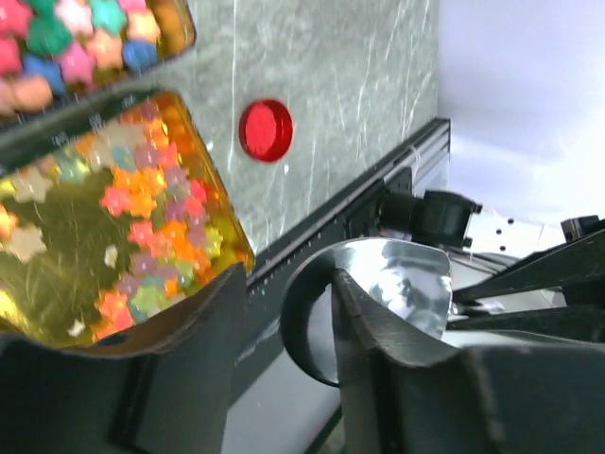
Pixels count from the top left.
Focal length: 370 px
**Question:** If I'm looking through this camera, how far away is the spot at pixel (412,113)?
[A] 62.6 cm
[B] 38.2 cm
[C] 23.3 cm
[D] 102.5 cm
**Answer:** [A]

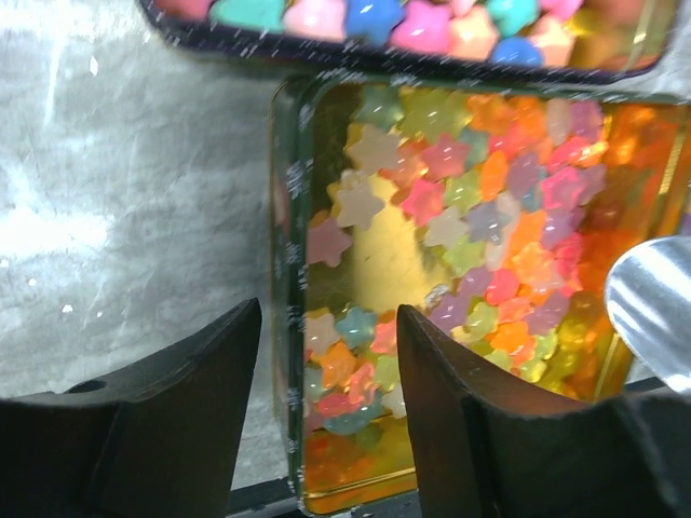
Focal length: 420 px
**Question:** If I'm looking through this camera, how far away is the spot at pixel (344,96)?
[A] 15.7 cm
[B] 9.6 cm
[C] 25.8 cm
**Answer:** [A]

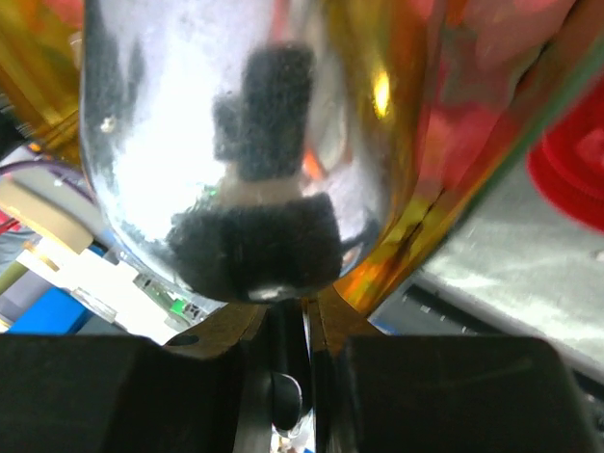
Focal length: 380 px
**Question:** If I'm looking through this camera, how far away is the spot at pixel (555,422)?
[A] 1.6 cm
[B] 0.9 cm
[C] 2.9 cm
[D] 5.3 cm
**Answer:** [C]

